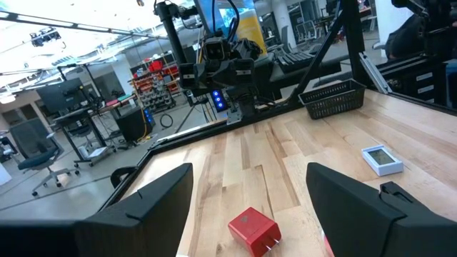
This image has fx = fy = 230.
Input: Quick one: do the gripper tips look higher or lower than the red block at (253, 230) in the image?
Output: The gripper tips are higher in the image.
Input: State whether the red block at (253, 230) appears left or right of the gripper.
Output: Pretty sure it's right.
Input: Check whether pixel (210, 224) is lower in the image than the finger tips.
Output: Yes.
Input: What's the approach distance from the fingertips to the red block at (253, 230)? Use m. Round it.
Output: Around 0.13 metres forward.
